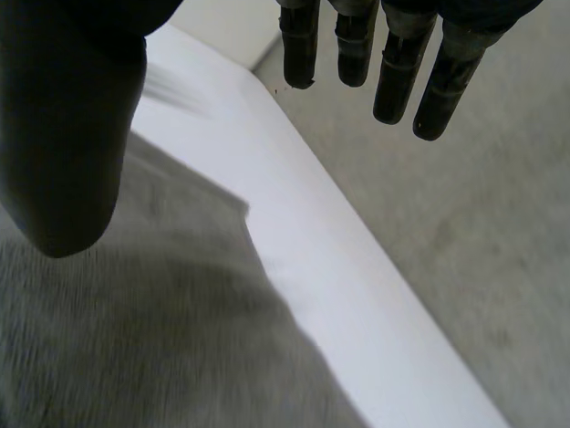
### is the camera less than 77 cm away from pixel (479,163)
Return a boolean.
true

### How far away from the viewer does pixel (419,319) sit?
57.5 cm

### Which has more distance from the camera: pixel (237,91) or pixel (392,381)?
pixel (237,91)

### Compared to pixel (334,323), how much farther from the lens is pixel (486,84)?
21.3 cm

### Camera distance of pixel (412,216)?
65.6 cm

